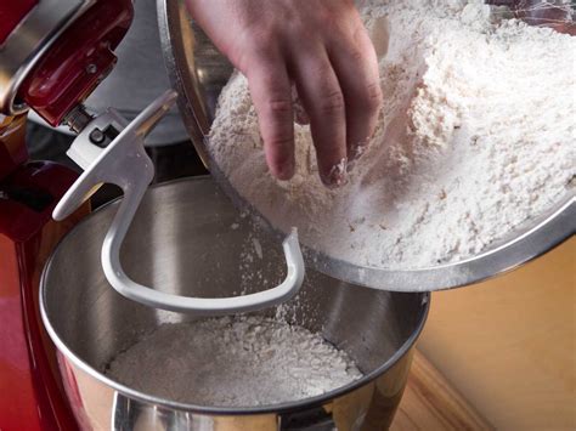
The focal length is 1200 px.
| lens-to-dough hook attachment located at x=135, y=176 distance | 664 mm |
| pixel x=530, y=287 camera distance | 782 mm |
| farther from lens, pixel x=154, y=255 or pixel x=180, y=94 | Pixel x=154, y=255 |
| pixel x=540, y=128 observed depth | 630 mm |
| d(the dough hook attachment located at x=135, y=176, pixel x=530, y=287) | 277 mm |
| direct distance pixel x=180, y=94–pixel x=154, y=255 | 149 mm |
